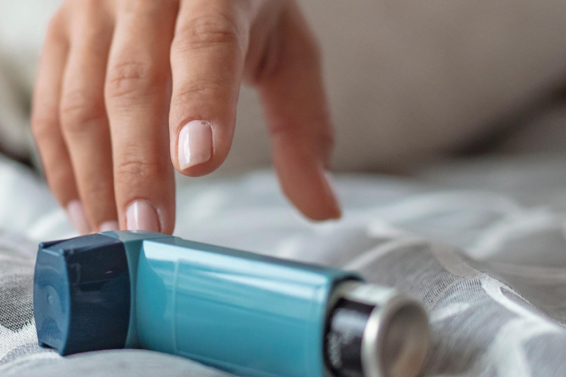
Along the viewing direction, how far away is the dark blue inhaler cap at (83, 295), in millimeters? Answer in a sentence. The z-distance from the camera to the dark blue inhaler cap at (83, 295) is 299 mm.
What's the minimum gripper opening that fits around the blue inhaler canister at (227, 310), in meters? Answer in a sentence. The physical width of the blue inhaler canister at (227, 310) comes out to 0.024 m.
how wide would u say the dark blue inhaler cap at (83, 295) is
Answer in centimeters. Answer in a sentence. The dark blue inhaler cap at (83, 295) has a width of 2.5 cm.
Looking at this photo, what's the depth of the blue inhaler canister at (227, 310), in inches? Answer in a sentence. In camera coordinates, the blue inhaler canister at (227, 310) has a depth of 11.4 in.
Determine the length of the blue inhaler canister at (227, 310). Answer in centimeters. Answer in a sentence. Physically, the blue inhaler canister at (227, 310) is about 8.2 cm in length.
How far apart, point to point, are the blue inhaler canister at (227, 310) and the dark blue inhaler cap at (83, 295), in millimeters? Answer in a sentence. The actual distance between the blue inhaler canister at (227, 310) and the dark blue inhaler cap at (83, 295) is close to 31 mm.
